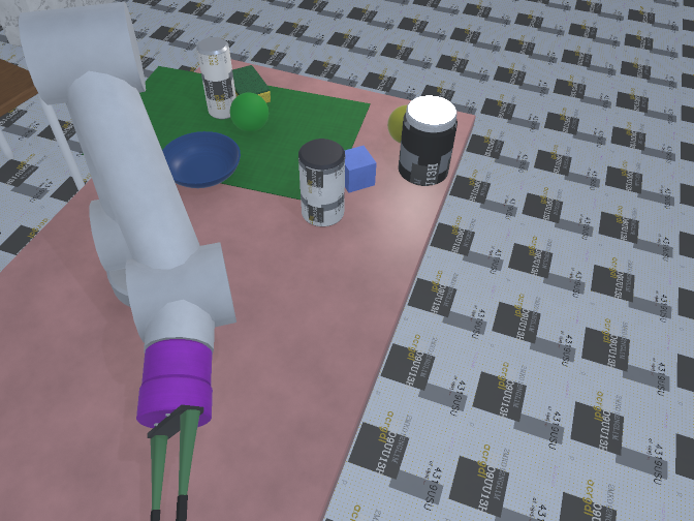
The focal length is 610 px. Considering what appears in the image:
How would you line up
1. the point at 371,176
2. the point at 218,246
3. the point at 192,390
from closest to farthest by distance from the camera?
the point at 192,390
the point at 218,246
the point at 371,176

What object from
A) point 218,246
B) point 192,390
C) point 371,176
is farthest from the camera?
point 371,176

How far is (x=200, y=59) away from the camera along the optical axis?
3.310 ft

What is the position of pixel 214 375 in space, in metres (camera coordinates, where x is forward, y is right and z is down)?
(0.760, -0.166, 0.144)

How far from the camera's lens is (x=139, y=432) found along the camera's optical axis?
710mm

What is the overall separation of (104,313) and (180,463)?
34.4 cm

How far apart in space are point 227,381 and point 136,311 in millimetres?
179

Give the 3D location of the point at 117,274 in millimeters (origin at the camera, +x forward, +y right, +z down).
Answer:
(818, -308, 19)

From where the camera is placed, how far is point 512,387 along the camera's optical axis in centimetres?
169.3

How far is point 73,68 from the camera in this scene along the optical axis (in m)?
0.606

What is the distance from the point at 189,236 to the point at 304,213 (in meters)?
0.291

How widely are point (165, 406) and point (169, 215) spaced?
19.7 centimetres

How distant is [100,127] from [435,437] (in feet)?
4.075

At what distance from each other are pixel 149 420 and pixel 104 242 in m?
0.249

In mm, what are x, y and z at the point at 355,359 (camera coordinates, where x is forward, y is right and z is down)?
(778, 11, 126)

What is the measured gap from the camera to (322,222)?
91.4 centimetres

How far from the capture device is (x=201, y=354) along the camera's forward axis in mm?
614

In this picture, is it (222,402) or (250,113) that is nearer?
(222,402)

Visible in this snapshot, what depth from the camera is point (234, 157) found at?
39.33 inches

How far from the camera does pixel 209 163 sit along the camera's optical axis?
1010 mm

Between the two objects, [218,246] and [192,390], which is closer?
[192,390]

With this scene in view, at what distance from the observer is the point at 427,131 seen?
907 millimetres

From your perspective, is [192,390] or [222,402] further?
[222,402]
